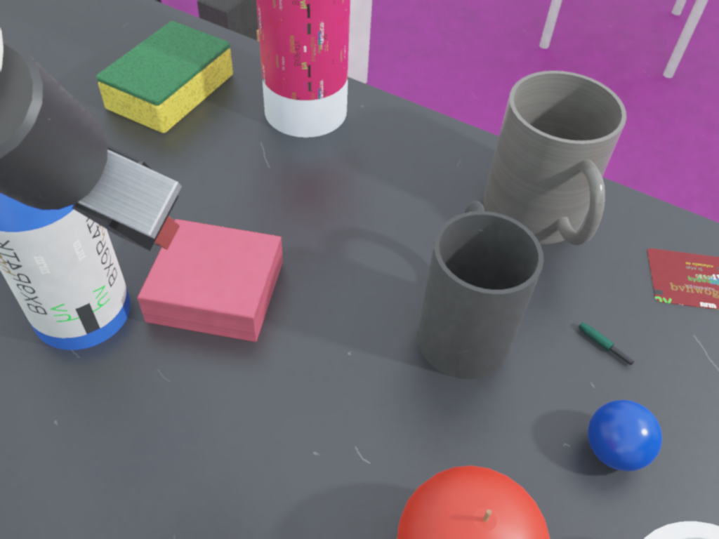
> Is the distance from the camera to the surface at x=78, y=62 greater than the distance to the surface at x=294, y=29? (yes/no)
yes
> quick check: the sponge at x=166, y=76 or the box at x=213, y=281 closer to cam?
the box
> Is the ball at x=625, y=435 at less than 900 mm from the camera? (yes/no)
yes
